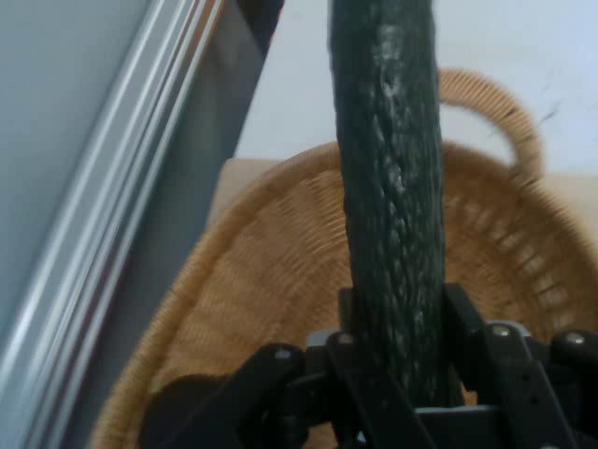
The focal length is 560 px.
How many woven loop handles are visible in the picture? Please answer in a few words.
One loop handle.
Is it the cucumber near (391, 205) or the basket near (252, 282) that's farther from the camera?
Of the cucumber near (391, 205) and the basket near (252, 282), the one with the larger depth is the basket.
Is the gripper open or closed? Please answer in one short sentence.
The gripper is closed around an object.
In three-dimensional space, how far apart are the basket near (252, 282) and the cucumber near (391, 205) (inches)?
The straight-line distance between the basket near (252, 282) and the cucumber near (391, 205) is 10.4 in.
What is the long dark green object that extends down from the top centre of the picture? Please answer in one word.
Cucumber
